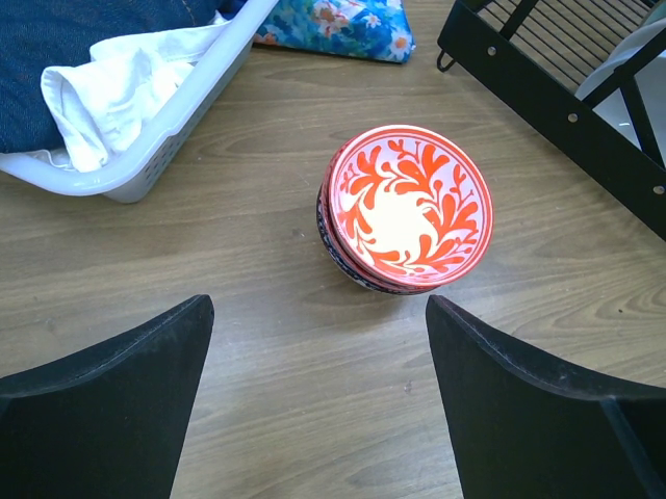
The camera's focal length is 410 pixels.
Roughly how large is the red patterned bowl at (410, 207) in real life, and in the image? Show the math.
Actual size ≈ 11.4 cm
Edge pixels: (387, 126), (432, 286)
Apparent size = √((432 - 387)² + (286 - 126)²) = 166 px
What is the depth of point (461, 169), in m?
0.291
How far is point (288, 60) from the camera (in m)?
0.402
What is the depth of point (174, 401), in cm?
11.6
